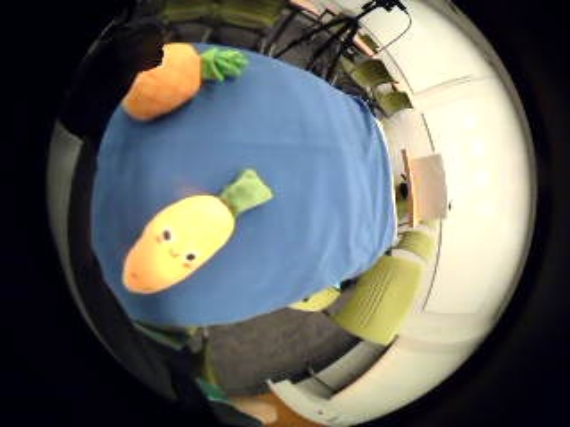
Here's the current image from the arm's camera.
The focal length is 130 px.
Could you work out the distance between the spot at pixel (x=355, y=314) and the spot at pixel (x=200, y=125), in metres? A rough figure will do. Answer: 0.94 metres
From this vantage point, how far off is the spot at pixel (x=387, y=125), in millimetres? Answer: 1739 millimetres
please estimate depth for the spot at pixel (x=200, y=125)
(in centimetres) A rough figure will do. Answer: 13 centimetres
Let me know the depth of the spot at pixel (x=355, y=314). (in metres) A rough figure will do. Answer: 0.55 metres
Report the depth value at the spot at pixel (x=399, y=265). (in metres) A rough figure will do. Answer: 0.55 metres
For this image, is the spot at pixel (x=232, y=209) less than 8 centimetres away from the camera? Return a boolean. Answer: False
